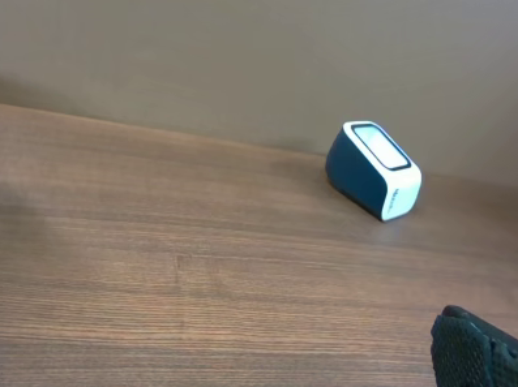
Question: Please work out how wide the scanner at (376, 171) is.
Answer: Approximately 134 millimetres.

